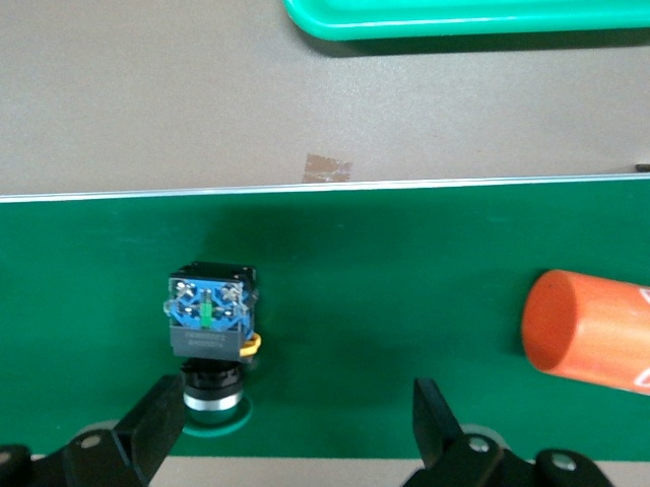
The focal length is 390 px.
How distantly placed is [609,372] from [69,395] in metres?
0.270

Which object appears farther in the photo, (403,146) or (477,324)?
(403,146)

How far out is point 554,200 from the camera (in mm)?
177

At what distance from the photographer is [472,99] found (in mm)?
236

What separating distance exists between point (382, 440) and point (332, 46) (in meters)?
0.227

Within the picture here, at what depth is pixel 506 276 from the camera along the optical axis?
186 millimetres

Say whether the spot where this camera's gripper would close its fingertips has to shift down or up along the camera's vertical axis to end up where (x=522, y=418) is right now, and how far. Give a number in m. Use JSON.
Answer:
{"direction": "down", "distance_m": 0.030}

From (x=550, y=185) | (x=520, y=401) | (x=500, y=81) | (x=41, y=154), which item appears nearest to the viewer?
(x=550, y=185)

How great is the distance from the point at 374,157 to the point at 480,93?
0.241ft

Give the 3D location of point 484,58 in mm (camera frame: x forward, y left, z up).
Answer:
(230, -93, 110)

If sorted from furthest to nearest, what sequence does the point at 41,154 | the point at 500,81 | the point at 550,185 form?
the point at 41,154 → the point at 500,81 → the point at 550,185

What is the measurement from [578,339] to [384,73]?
0.175 metres

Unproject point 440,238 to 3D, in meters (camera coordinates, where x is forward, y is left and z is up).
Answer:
(0.185, -0.053, 0.003)

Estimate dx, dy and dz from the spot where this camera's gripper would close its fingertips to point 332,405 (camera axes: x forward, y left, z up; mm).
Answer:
(43, -13, -25)

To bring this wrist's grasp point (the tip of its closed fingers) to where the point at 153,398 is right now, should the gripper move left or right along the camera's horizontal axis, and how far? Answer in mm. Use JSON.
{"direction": "left", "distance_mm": 47}

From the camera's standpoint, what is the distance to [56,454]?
0.104 meters

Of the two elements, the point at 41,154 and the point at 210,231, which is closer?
the point at 210,231

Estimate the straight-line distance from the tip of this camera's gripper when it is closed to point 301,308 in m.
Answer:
0.043

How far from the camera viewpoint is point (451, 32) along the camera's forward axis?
0.680ft

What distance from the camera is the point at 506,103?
9.25 inches

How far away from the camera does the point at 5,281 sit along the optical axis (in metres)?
0.205

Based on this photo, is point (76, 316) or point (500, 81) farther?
point (500, 81)

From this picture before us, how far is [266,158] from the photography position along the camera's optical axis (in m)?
0.252

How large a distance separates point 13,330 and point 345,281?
0.182m

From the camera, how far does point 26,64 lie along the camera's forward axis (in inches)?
9.78

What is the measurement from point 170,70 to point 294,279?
158mm

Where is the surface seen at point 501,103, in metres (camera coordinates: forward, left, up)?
(0.235, -0.105, 0.085)
